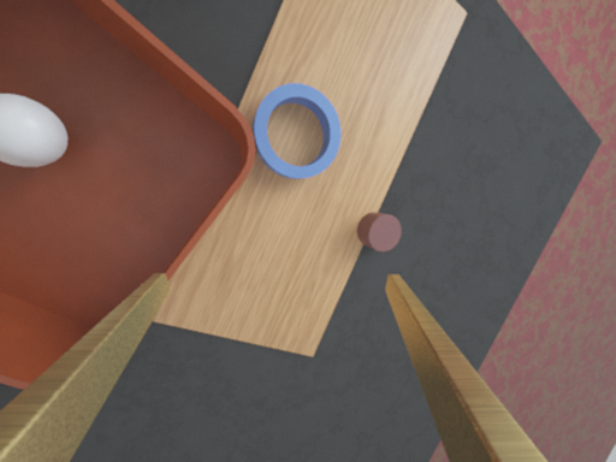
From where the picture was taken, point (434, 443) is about 508 mm away.
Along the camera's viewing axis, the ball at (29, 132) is 198 mm out.
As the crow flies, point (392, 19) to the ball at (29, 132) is 402 mm.
